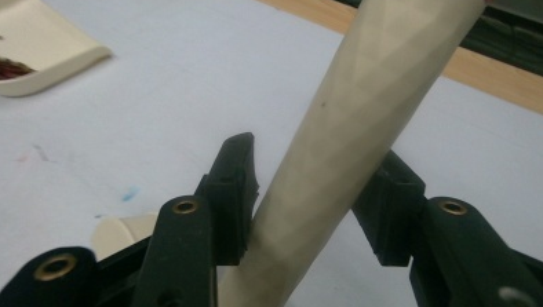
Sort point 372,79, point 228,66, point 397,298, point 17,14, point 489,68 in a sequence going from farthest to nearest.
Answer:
point 17,14, point 489,68, point 228,66, point 397,298, point 372,79

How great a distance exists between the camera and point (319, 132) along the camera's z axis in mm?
74

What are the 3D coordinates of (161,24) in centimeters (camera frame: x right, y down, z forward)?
(-12.6, -14.9, 34.3)

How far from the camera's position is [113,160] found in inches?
9.03

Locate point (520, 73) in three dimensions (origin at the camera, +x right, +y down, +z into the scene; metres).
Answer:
(0.274, -0.088, 0.320)

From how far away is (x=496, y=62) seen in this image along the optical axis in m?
0.33

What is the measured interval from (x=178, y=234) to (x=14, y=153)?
0.25 m

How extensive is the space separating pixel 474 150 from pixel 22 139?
0.36 metres

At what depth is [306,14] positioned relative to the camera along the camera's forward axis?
0.39 meters

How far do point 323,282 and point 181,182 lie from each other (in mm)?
118

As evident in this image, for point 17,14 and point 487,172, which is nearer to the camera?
point 487,172

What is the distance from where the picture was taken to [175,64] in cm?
30.0

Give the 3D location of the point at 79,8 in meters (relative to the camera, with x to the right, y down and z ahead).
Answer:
(-0.233, -0.175, 0.362)

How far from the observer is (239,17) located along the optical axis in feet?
1.15

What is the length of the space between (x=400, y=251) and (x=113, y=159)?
0.22 metres

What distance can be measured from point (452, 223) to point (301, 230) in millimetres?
37

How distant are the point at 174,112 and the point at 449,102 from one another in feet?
0.81

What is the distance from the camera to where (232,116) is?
0.841 feet

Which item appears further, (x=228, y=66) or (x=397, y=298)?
(x=228, y=66)

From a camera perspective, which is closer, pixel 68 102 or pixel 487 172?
pixel 487 172

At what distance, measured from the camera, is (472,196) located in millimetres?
209

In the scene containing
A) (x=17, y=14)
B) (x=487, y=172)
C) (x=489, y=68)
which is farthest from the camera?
(x=17, y=14)

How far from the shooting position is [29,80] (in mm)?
260
